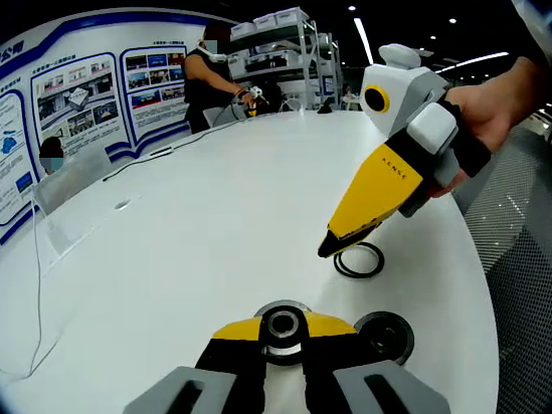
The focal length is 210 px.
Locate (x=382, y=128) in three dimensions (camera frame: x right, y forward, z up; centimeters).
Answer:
(9.9, 17.3, 7.6)

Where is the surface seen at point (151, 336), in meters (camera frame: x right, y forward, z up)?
(-0.103, 0.128, -0.104)

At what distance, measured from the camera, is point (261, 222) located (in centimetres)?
25.5

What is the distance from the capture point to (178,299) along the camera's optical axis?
0.534 feet

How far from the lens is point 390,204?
0.09 m

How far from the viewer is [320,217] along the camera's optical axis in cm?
24.8

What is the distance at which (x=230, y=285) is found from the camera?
0.571ft

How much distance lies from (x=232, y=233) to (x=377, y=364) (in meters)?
0.21

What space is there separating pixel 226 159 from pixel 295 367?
0.50 metres

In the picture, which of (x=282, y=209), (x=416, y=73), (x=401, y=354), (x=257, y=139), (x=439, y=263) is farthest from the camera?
(x=257, y=139)

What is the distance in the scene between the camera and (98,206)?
41.7 centimetres

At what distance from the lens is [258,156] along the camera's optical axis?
1.666 ft

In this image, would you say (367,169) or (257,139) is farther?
(257,139)

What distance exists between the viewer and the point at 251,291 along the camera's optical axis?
16.6cm

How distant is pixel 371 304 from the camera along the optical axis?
0.14 metres

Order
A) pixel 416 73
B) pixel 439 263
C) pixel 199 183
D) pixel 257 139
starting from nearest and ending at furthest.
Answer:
pixel 416 73
pixel 439 263
pixel 199 183
pixel 257 139

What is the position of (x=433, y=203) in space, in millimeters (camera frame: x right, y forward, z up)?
(223, 242, 9)

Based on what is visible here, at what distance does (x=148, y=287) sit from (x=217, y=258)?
0.08 metres

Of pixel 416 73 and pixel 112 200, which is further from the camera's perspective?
pixel 112 200

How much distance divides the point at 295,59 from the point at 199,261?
2738 mm

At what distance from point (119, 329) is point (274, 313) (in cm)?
15.0

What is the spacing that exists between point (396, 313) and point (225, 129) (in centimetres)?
117.9

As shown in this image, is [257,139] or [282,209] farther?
[257,139]
